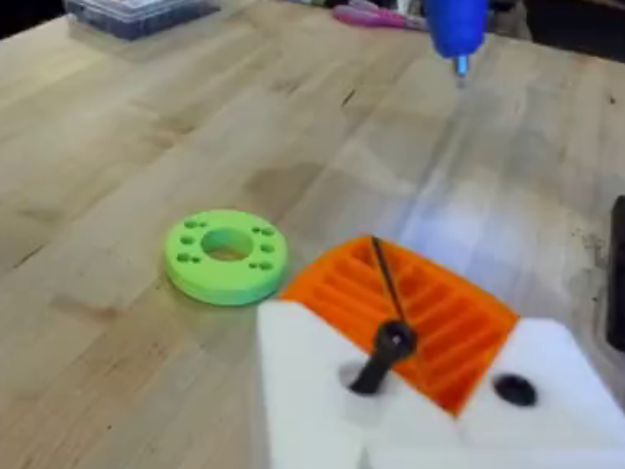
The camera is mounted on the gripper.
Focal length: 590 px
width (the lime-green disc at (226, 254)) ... 8.4 cm.
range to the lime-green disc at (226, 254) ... 43.6 cm.
